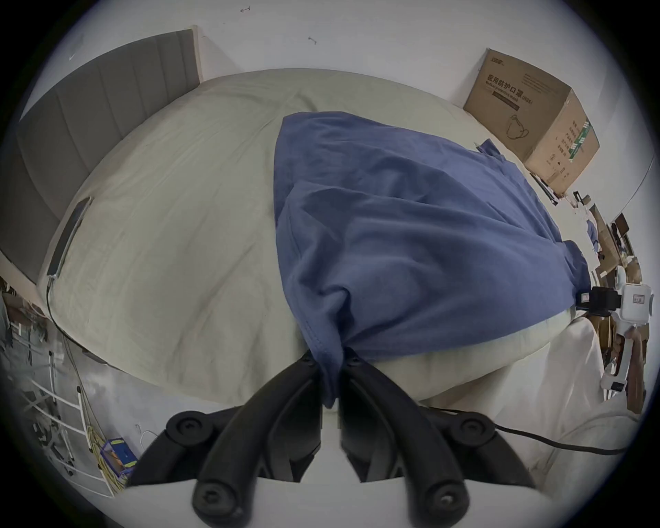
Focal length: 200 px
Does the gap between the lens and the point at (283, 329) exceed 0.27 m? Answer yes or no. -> no
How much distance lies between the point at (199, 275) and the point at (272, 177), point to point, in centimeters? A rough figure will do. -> 12 cm
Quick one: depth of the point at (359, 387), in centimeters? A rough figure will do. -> 7 cm
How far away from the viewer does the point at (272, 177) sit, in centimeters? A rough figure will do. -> 19 cm
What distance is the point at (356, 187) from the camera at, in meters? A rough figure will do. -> 0.18 m
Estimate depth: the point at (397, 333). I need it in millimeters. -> 119 mm
